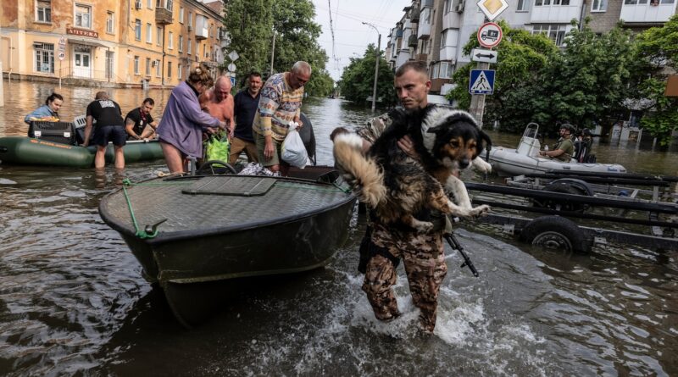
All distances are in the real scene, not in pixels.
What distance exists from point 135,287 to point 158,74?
168ft

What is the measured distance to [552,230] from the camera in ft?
21.1

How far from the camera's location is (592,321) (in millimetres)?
4496

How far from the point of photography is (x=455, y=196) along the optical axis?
331 cm

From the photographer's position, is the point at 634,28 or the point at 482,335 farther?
the point at 634,28

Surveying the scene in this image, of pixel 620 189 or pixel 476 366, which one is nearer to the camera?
pixel 476 366

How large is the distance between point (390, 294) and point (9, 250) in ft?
14.2

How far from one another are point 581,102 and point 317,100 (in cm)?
5695

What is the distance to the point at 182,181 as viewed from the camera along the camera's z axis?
15.9 ft

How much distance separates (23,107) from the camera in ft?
60.2

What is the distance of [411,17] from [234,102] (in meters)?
65.7

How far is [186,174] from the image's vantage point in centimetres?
538

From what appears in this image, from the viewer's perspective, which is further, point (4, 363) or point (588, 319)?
point (588, 319)

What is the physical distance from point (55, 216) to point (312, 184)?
154 inches

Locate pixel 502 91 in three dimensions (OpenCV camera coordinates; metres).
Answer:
(11.33, -6.68, 31.20)

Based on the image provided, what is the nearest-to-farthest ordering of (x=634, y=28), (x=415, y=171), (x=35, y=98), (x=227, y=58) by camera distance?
1. (x=415, y=171)
2. (x=35, y=98)
3. (x=634, y=28)
4. (x=227, y=58)

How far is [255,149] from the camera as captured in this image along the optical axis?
25.8 feet

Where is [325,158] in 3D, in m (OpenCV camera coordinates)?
(-0.41, -0.93, 14.12)

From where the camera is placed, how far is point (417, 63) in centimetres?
322

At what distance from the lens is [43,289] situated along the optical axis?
4.25 meters

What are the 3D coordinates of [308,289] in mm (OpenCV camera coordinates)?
(-322, 1050, 4703)

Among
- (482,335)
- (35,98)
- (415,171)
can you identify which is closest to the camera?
(415,171)

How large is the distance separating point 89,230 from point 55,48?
38.8 metres
